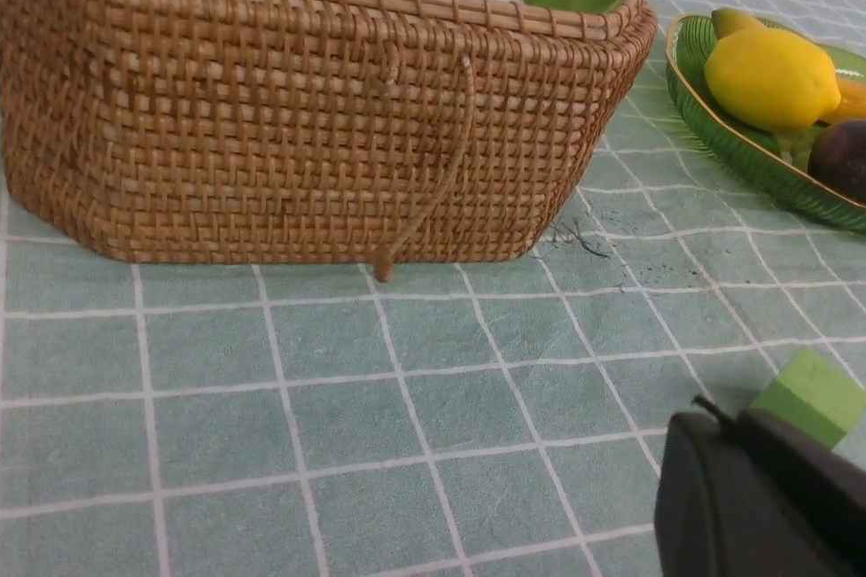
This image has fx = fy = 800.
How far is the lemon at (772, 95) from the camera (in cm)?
52.8
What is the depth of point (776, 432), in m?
0.104
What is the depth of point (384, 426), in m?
0.310
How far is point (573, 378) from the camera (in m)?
0.362
